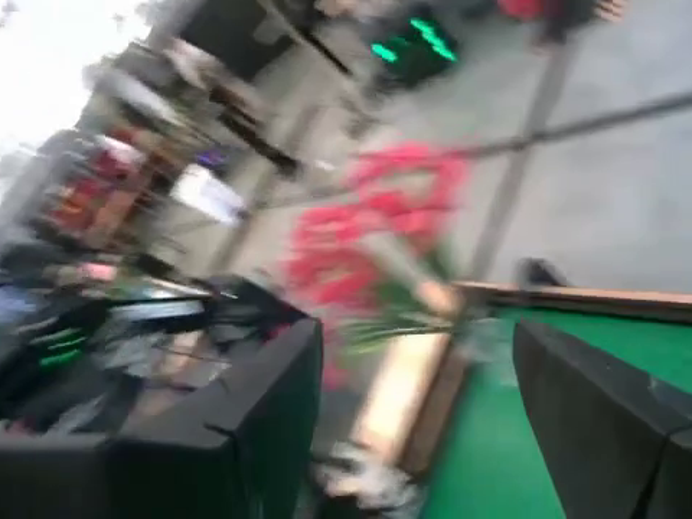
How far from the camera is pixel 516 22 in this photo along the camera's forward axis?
283.5 cm

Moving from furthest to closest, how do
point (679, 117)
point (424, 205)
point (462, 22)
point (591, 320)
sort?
1. point (462, 22)
2. point (679, 117)
3. point (591, 320)
4. point (424, 205)

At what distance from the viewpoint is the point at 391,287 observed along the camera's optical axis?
47.4 centimetres

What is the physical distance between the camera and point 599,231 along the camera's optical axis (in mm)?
1592

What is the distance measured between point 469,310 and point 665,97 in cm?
165.9

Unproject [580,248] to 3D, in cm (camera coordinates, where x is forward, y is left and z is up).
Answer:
(161.7, -84.2, 3.9)

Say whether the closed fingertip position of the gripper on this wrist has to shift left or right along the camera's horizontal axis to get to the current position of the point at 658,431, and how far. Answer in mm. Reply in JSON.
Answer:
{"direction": "right", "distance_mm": 20}

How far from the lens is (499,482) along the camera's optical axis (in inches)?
21.67

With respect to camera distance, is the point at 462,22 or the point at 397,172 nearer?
the point at 397,172

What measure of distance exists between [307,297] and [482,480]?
32.5 cm

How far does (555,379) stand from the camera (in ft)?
0.264

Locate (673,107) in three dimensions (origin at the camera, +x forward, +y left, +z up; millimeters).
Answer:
(1607, -1200, 557)

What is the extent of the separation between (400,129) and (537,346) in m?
3.419

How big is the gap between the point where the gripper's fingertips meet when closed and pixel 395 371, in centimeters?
70.2

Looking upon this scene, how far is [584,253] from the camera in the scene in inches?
62.60

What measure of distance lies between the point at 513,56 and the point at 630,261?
1.708 meters

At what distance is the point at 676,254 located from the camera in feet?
4.369

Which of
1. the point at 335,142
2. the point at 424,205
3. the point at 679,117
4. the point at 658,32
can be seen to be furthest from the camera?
the point at 335,142

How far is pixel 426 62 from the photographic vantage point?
3262 millimetres

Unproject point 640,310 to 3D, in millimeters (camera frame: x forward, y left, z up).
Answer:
(509, -338, -59)

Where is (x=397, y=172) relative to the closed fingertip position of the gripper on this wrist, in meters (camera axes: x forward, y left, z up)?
(0.354, -0.033, 0.104)

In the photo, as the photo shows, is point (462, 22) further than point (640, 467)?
Yes

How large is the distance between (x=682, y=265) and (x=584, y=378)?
1557mm

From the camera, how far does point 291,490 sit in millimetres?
65

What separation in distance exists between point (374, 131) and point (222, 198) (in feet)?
5.383

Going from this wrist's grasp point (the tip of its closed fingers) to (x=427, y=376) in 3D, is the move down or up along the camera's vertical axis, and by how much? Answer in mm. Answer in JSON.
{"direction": "down", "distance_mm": 163}

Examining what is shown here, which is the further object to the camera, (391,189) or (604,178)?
(604,178)
